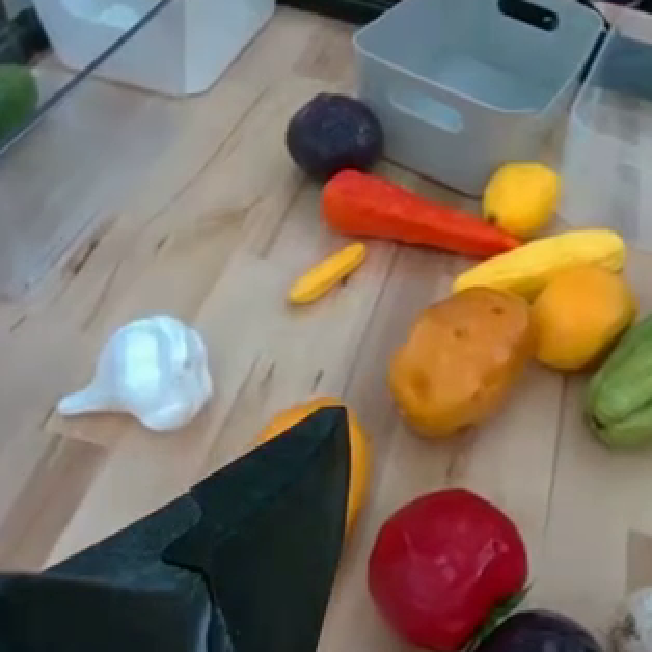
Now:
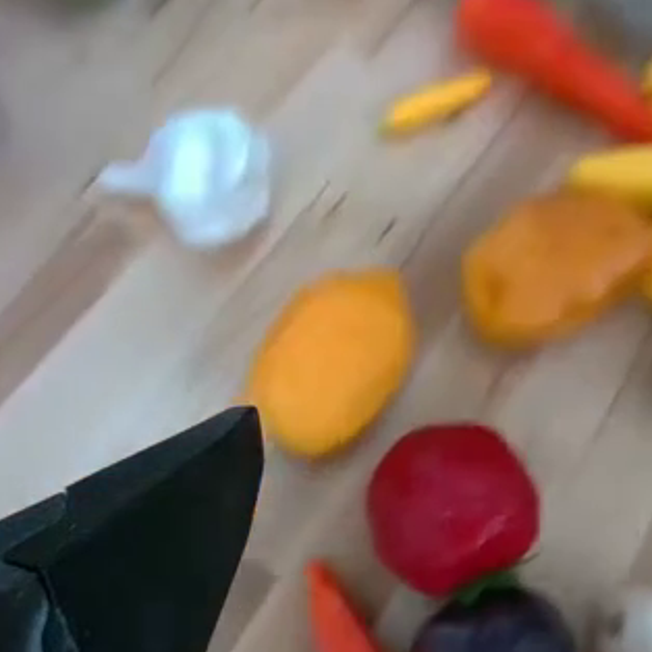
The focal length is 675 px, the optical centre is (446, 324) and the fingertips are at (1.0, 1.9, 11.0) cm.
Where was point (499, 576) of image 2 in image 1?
[509, 607]
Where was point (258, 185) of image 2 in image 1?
[201, 368]
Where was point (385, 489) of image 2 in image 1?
[383, 562]
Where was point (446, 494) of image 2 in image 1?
[437, 543]
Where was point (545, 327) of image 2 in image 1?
[472, 399]
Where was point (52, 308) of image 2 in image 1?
[38, 524]
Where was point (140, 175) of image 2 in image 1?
[96, 388]
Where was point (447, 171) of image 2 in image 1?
[354, 320]
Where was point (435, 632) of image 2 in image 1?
out of view
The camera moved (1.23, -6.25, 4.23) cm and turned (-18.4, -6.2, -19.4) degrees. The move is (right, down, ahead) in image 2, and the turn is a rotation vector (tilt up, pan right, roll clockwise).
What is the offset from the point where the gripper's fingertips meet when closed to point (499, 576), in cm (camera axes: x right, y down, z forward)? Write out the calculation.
Same point in image 1: (509, 607)
Lens distortion: small
Corrected for the turn = (509, 607) rotated by (18.4, 6.2, 19.4) degrees = (518, 396)
Parallax in y = 396 − 576 = -180 px
Pixels from centre = 396 − 324 = 72 px
Depth = (focal length × move down − pixels from centre × move ahead) / parallax = (675 × (-6.25) − 72 × 4.23) / (-180) = (-4218.75 − 304.56) / (-180) = -4523.31 / (-180) = 25.1 cm
Right of the camera = (x − centre x) × depth / focal length = (499 − 446) × 25.1 / 675 = 2.0 cm
Down from the camera = (y − centre y) × depth / focal length = (576 − 324) × 25.1 / 675 = 9.4 cm
Offset = (right, down, depth) − fingertips = (2.0, 9.4, 25.1) − (1.0, 1.9, 11.0) = (1.0, 7.5, 14.1) cm
Between the fingers? no
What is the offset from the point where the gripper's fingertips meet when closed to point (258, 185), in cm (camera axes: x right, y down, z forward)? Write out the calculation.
Same point in image 1: (201, 368)
Lens distortion: small
Corrected for the turn = (201, 368) rotated by (18.4, 6.2, 19.4) degrees = (307, 79)
Parallax in y = 79 − 185 = -106 px
Pixels from centre = 79 − 324 = -245 px
Depth = (focal length × move down − pixels from centre × move ahead) / parallax = (675 × (-6.25) − (-245) × 4.23) / (-106) = (-4218.75 − (-1036.35)) / (-106) = -3182.4 / (-106) = 30.0 cm
Right of the camera = (x − centre x) × depth / focal length = (258 − 446) × 30.0 / 675 = -8.4 cm
Down from the camera = (y − centre y) × depth / focal length = (185 − 324) × 30.0 / 675 = -6.2 cm
Offset = (right, down, depth) − fingertips = (-8.4, -6.2, 30.0) − (1.0, 1.9, 11.0) = (-9.4, -8.1, 19.0) cm
Between the fingers? no
